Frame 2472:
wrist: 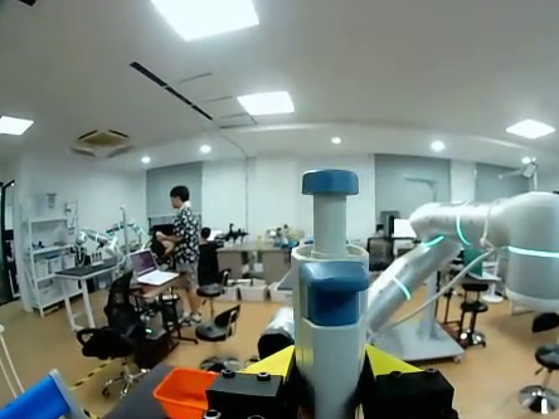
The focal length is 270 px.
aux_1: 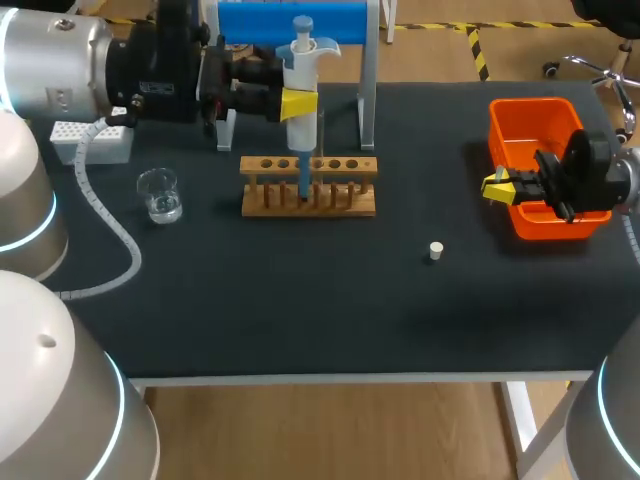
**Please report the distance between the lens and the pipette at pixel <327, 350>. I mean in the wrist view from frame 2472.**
Its depth is about 7cm.

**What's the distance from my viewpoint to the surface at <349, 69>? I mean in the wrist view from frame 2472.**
Roughly 226cm from the viewpoint.

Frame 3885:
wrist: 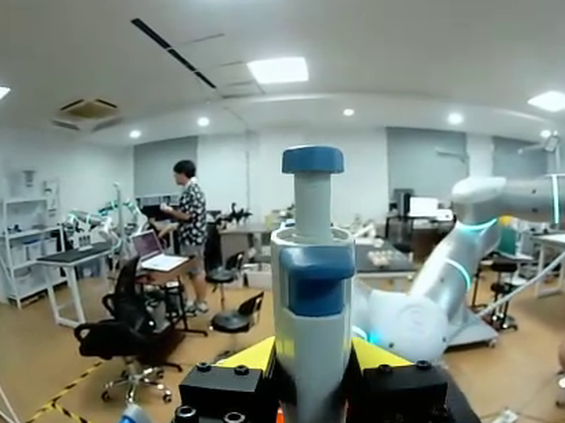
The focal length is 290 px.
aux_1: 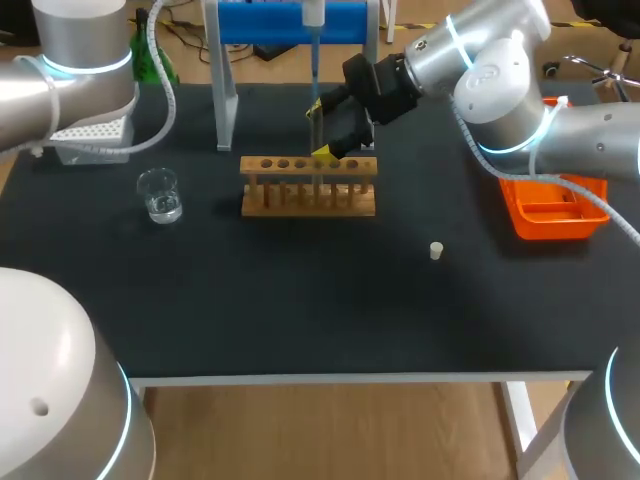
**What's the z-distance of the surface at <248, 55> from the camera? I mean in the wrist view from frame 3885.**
The camera is 254cm from the surface at <248, 55>.

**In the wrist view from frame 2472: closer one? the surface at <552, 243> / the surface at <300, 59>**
Going with the surface at <552, 243>.

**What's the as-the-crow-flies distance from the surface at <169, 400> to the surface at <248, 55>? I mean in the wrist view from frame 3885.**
About 295cm apart.

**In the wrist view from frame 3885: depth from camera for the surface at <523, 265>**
The camera is 318cm from the surface at <523, 265>.

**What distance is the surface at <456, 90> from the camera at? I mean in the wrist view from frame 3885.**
Looks like 305cm.

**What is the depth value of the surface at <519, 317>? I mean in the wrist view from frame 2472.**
Roughly 215cm from the viewpoint.

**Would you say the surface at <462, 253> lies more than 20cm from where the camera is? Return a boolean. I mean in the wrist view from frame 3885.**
True

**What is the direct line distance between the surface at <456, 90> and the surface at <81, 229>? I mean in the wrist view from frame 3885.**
Looks like 493cm.

